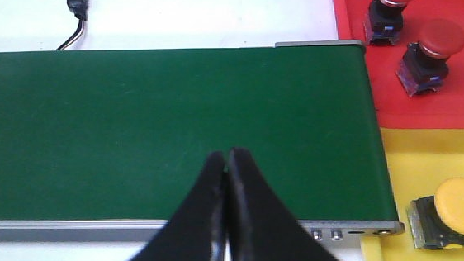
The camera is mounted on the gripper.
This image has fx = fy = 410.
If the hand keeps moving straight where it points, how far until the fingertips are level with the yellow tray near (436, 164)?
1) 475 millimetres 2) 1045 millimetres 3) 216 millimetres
3)
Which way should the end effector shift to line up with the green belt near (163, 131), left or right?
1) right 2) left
2)
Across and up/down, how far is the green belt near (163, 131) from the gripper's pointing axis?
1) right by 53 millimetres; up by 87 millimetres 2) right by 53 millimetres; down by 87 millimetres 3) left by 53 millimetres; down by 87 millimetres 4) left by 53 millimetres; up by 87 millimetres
3)
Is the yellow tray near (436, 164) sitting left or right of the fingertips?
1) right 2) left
1)
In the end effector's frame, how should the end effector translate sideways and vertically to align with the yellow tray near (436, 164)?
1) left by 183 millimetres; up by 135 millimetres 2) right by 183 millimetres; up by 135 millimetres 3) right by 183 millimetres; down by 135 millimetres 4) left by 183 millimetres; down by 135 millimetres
3)
